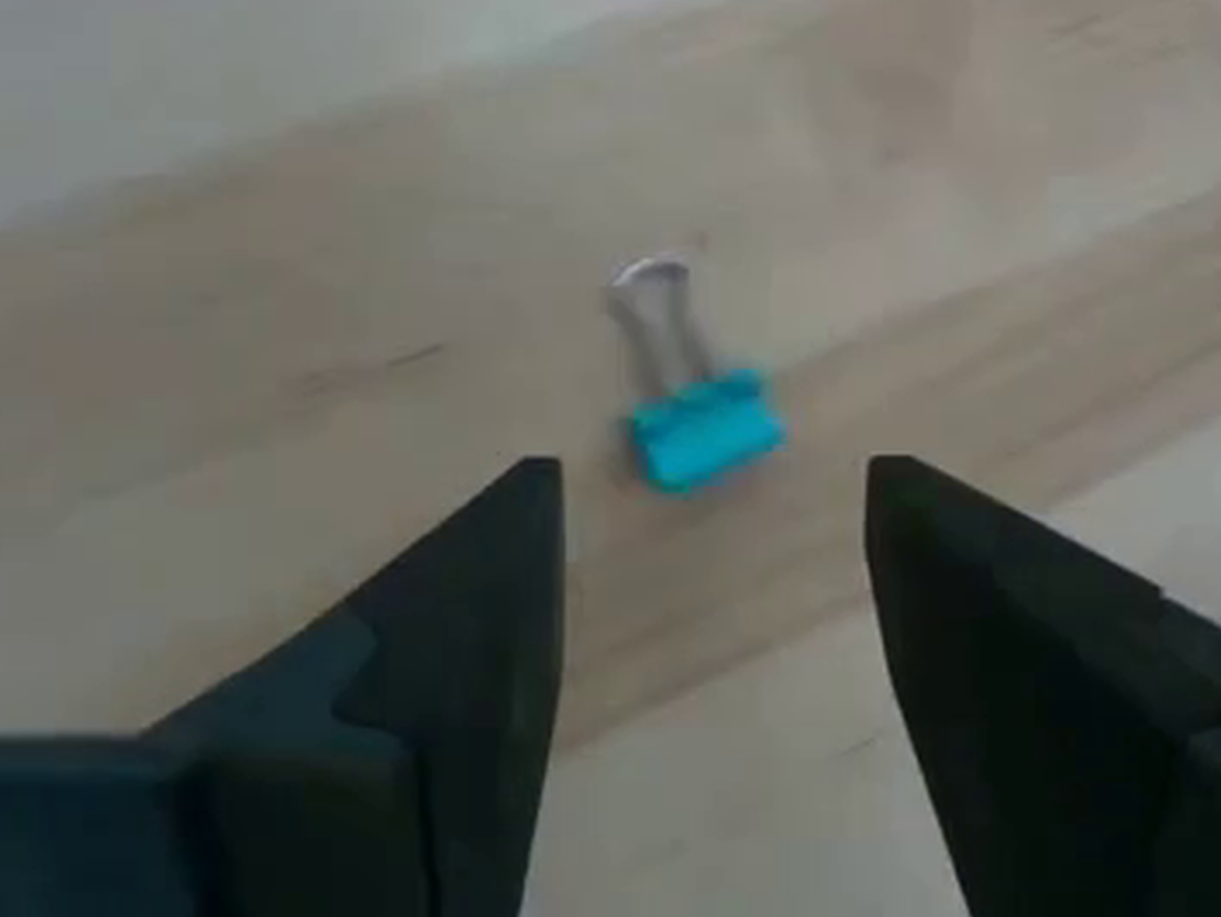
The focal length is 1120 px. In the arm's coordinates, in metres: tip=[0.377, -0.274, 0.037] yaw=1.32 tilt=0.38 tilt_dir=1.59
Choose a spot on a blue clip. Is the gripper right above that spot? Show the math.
Blue clip: pixel (705, 418)
Spot straight below the gripper: (658, 451)
Gap right in the image ~ 0.006 m
Gap up in the image ~ 0.002 m
Image right, in the arm's axes = (cos(yaw), sin(yaw)) = (cos(1.32), sin(1.32)) = (0.248, 0.969)
Image up, in the arm's axes = (-sin(yaw), cos(yaw)) = (-0.969, 0.248)
Move = gap right * image right + gap up * image up = 0.006 * (0.248, 0.969) + 0.002 * (-0.969, 0.248) = (0.000, 0.006) m
Goal = tip + move = (0.377, -0.274) + (0.000, 0.006) = (0.377, -0.268) m
Distance to move = sqrt(0.000**2 + 0.006**2) = 0.006 m
Lined up (within 0.02 m)? 0.006 < 0.02, so yes
